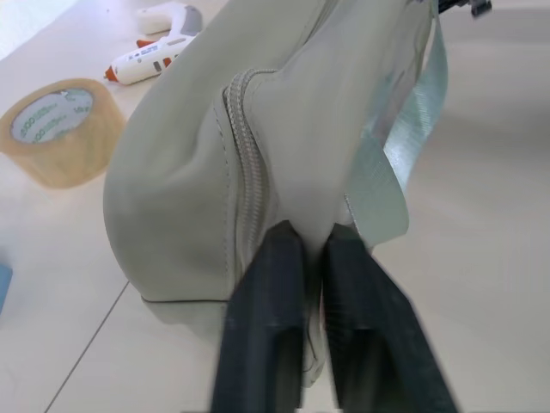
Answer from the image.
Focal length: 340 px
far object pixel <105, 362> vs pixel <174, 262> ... pixel <105, 362>
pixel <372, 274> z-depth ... 7 centimeters
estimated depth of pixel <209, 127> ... 10 centimeters
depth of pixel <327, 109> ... 9 centimeters
